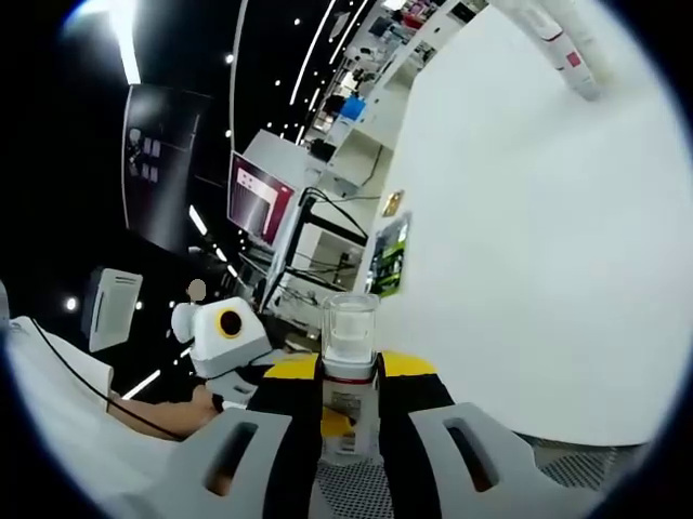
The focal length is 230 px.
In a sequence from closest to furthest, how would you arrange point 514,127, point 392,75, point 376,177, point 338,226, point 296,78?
point 514,127
point 338,226
point 392,75
point 376,177
point 296,78

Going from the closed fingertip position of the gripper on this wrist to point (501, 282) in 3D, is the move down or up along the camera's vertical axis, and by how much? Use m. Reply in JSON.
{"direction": "up", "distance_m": 0.029}

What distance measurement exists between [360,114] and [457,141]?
2.827 metres

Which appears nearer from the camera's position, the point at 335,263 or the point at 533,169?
the point at 533,169

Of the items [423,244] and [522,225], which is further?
[423,244]

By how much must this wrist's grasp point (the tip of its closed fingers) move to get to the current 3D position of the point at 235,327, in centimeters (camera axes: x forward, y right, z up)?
(5.7, -11.4, -1.1)

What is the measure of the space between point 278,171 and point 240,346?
4627 mm

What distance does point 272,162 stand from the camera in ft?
13.819

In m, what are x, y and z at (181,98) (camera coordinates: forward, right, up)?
(0.370, -0.438, 0.410)

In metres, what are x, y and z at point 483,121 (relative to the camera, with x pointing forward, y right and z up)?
(0.288, 0.228, 0.225)

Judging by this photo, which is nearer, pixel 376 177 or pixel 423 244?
pixel 423 244

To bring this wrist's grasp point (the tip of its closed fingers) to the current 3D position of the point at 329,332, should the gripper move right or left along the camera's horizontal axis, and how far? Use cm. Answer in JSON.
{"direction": "left", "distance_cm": 2.0}

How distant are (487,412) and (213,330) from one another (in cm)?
24.6

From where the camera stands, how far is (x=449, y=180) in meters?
0.331

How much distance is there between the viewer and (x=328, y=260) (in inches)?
87.12

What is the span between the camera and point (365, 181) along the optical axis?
376.1 centimetres

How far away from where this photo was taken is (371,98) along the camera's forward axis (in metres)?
2.355

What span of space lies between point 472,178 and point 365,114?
2.701 meters

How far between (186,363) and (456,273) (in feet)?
19.729

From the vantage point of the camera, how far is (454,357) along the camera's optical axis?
195mm

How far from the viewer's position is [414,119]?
60.5 centimetres

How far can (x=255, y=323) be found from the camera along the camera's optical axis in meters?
0.198

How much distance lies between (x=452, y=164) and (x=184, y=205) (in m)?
0.751

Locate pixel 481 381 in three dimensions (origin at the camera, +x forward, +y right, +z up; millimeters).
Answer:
(153, 116, -111)

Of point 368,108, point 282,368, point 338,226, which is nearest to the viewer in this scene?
point 282,368

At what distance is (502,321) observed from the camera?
0.534 feet

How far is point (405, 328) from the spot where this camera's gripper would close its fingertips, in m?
0.179
